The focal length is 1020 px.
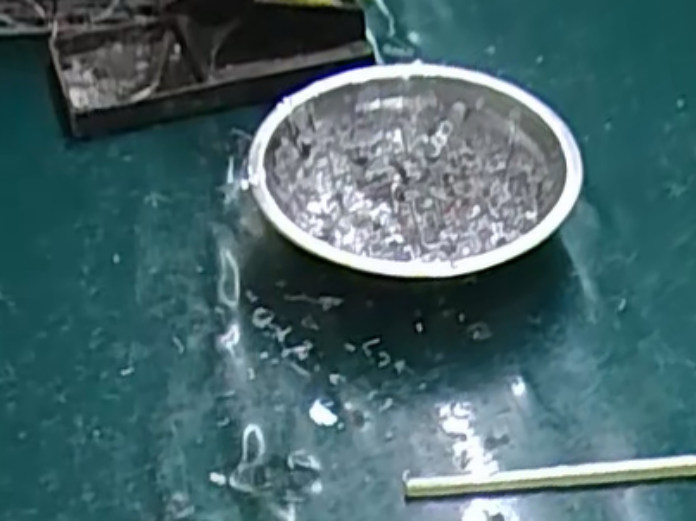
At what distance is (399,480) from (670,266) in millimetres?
150

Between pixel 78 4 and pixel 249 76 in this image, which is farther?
pixel 78 4

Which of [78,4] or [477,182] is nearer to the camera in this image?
[477,182]

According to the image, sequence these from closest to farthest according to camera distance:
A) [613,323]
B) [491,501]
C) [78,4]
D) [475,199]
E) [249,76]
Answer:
1. [491,501]
2. [613,323]
3. [475,199]
4. [249,76]
5. [78,4]

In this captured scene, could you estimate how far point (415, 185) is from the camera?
440 millimetres

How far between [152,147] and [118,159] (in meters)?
0.02

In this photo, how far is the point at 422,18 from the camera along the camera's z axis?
55.4 centimetres

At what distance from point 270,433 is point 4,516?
0.09m

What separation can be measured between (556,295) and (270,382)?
117 mm

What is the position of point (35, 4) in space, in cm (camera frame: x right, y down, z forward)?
(-17.1, -14.0, 58.0)

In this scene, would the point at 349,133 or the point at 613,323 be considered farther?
the point at 349,133

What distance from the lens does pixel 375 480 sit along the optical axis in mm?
343

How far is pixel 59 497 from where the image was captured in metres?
0.34

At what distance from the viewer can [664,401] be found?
360 mm

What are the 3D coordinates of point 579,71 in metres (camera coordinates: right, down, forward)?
(0.113, -0.092, 0.498)

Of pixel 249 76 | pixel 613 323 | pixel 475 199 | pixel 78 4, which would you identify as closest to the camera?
pixel 613 323

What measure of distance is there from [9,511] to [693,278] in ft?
0.88

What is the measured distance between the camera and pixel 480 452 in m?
0.35

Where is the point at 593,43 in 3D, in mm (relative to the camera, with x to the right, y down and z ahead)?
(123, -108, 511)

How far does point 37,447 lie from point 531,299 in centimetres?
19.2

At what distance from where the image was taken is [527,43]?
1.697 ft

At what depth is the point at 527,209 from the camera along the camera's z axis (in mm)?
412

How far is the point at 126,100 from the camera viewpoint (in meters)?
0.51
